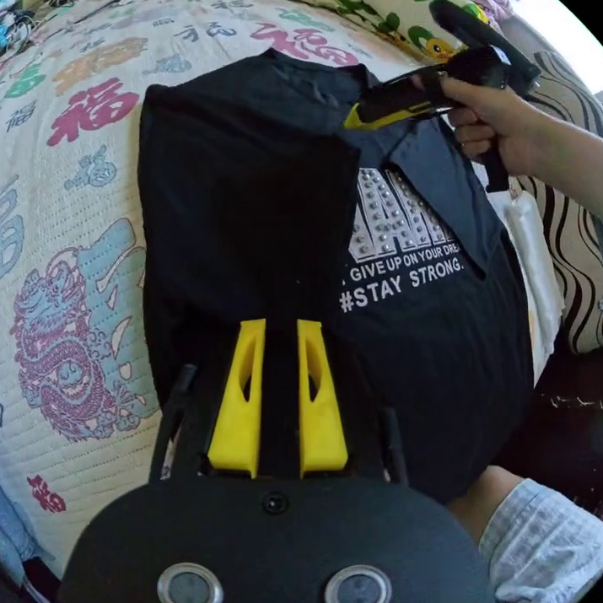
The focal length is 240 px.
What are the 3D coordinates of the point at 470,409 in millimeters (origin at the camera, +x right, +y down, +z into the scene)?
(247, 149, 271)

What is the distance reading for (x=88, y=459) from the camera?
129 millimetres

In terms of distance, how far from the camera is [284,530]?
3.7 centimetres

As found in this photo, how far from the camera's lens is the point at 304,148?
24.3 centimetres

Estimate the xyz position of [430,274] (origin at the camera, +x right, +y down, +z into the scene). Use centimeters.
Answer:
(15.9, -3.5, 27.0)

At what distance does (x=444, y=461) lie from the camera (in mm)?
246

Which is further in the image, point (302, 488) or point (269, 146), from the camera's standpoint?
point (269, 146)

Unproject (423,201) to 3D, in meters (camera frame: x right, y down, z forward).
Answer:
(0.170, -0.139, 0.291)

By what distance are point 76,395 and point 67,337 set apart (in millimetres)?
52

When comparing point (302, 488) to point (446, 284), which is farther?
point (446, 284)

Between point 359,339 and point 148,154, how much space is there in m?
0.28

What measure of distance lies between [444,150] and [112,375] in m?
0.57

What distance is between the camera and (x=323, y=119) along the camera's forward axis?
25.6cm

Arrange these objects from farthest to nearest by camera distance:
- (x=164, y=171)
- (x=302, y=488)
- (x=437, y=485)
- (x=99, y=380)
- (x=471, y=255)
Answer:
(x=471, y=255), (x=437, y=485), (x=164, y=171), (x=99, y=380), (x=302, y=488)

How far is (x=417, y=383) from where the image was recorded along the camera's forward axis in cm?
24.0

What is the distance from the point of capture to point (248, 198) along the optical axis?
0.21 meters

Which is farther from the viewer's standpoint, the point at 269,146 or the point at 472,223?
the point at 472,223

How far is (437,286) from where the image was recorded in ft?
0.89

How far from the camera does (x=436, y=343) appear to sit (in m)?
0.26

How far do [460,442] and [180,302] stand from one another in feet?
1.28

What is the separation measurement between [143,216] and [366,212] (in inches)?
8.88

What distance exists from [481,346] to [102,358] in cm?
45.6

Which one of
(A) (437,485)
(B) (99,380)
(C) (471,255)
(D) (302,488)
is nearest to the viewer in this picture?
(D) (302,488)
